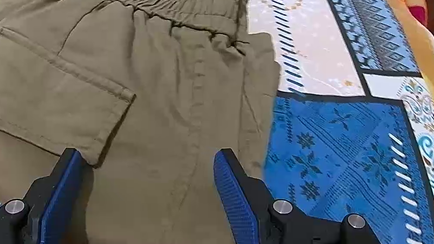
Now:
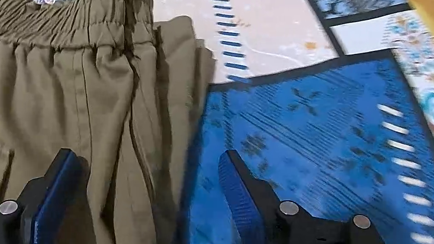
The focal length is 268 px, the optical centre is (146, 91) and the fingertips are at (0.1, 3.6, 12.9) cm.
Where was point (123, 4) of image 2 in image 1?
[237, 9]
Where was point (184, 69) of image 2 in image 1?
[267, 72]
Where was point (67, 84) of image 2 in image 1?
[184, 54]
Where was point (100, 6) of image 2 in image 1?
[222, 4]
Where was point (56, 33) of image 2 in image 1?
[175, 11]
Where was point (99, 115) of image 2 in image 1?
[213, 85]
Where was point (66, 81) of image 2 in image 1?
[184, 52]
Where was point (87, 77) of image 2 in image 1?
[207, 53]
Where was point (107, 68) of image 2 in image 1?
[223, 52]
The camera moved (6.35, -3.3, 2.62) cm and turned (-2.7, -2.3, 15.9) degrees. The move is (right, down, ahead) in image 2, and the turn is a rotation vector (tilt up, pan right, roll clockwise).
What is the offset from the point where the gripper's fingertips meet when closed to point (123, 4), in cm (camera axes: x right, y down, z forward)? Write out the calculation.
Same point in image 1: (237, 9)
Lens distortion: significant, but it mostly cancels in the depth
Without the rotation = (237, 9) rotated by (2.7, 2.3, -15.9) degrees = (222, -30)
Disparity in x = 222 − 123 = 99 px
Pixels from centre = 222 − 146 = 76 px
Depth = (focal length × move right − pixels from centre × move ahead) ÷ disparity = (268 × 6.35 − 76 × 2.62) ÷ 99 = (1701.8 − 199.12) ÷ 99 = 1502.68 ÷ 99 = 15.2 cm
Right of the camera ≈ -1.4 cm
Down from the camera ≈ -5.1 cm
Offset = (right, down, depth) − fingertips = (-1.4, -5.1, 15.2) − (0.1, 3.6, 12.9) = (-1.5, -8.7, 2.3) cm
Would the fingertips close on that exact spot? no
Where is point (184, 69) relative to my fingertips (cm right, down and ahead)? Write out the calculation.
Same point in image 1: (267, 72)
Lens distortion: too large to triangulate
Depth ≈ 14.6 cm
Right of the camera = (x − centre x) × depth ÷ focal length = (184 − 146) × 14.6 ÷ 268 = 2.1 cm
Down from the camera = (y − centre y) × depth ÷ focal length = (69 − 91) × 14.6 ÷ 268 = -1.2 cm
Offset = (right, down, depth) − fingertips = (2.1, -1.2, 14.6) − (0.1, 3.6, 12.9) = (2.0, -4.8, 1.7) cm
Would the fingertips close on that exact spot? no
